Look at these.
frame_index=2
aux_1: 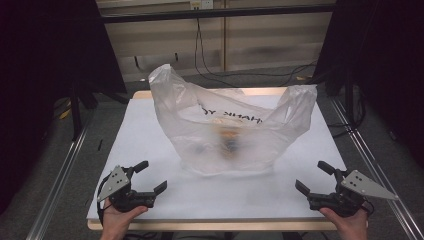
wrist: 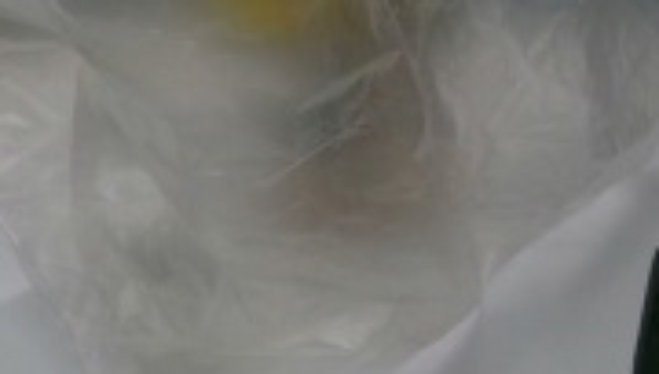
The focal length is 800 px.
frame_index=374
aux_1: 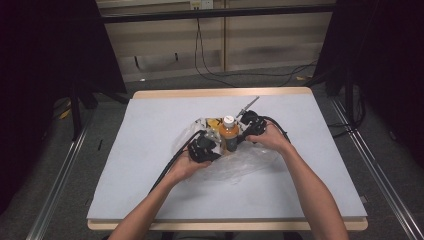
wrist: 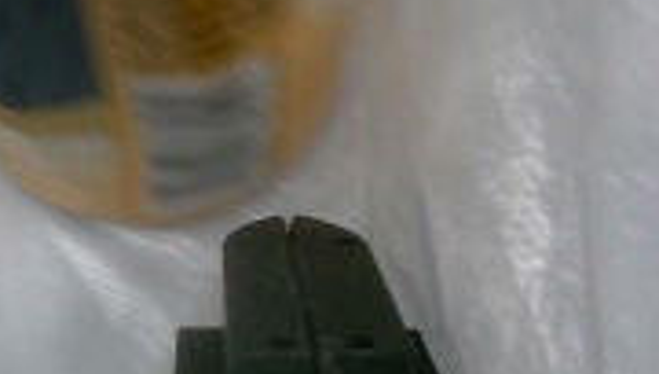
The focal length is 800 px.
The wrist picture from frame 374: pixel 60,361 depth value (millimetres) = 125
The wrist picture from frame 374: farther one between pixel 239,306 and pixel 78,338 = pixel 78,338
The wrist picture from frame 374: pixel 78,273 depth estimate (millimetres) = 131
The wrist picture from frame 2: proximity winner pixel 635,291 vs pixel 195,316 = pixel 195,316
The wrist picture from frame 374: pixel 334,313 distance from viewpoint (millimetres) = 87
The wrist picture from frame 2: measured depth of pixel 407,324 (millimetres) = 246
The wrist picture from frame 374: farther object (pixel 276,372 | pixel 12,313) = pixel 12,313
